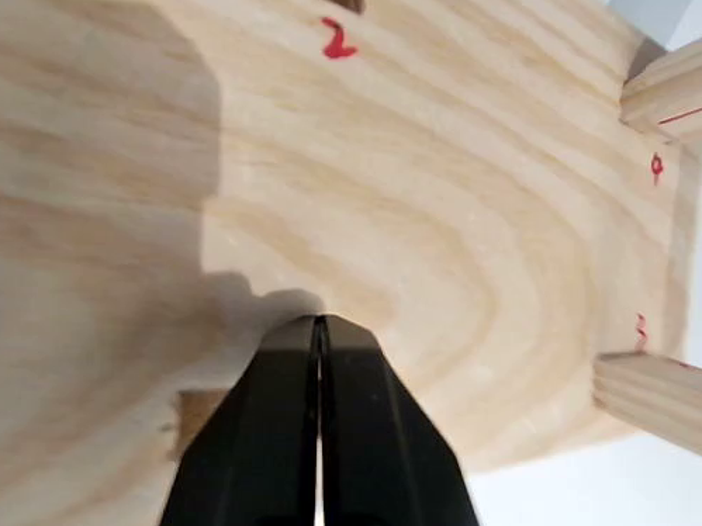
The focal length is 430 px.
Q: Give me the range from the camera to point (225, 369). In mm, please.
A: I'd estimate 91 mm.
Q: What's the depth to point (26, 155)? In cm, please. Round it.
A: About 7 cm.
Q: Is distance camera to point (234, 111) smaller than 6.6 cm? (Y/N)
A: N
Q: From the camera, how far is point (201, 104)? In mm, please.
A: Point (201, 104) sits about 88 mm away.
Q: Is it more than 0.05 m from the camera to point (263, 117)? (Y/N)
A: Y
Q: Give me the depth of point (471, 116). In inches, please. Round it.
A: About 5 in.
